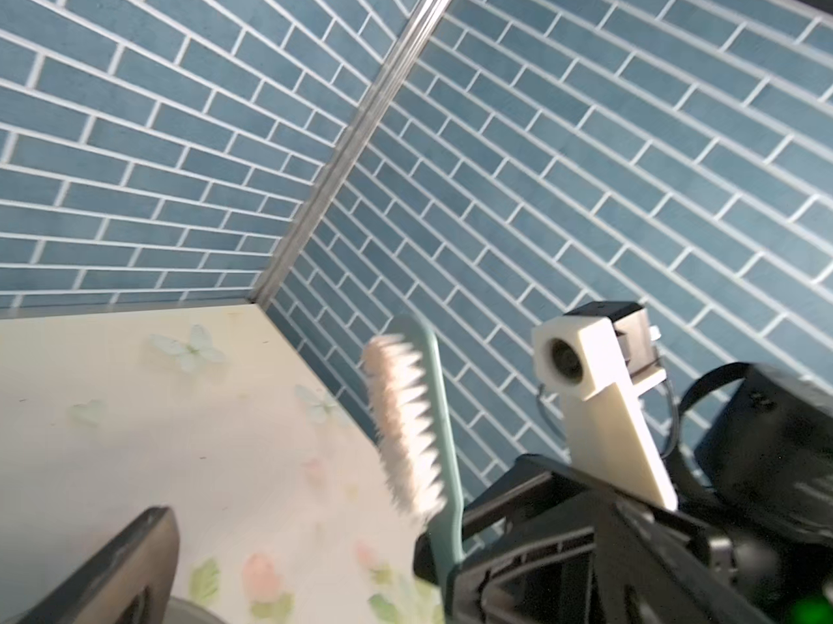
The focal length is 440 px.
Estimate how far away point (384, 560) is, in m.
0.585
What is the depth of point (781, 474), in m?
0.196
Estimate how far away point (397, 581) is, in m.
0.573
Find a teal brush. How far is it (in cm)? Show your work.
Location: (401, 353)
Opposite edges: (394, 320), (441, 590)
Size in pixels = √((441 - 394)² + (590 - 320)²) = 274 px
Physical size ≈ 9.5 cm
Distance from the camera = focal length · physical size / size in pixels = 440 · 9.5 / 274 = 15.3 cm
